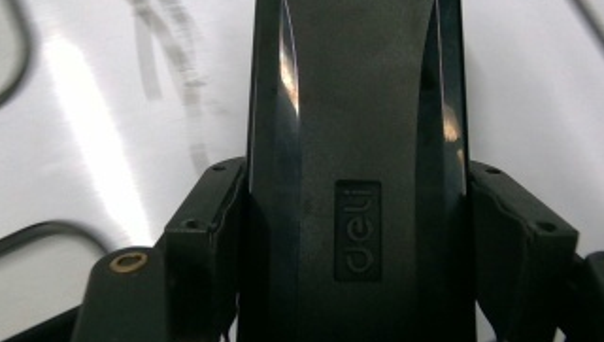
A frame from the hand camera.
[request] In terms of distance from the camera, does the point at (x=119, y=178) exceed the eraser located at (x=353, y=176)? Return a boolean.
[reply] True
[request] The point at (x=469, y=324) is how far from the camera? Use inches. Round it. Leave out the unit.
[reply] 3
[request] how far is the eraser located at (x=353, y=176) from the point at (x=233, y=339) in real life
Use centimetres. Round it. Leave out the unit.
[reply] 5
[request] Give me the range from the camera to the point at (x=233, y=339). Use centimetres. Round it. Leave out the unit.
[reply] 10
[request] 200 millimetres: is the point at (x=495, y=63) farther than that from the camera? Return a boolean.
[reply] False
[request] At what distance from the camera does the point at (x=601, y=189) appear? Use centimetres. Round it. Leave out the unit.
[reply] 12
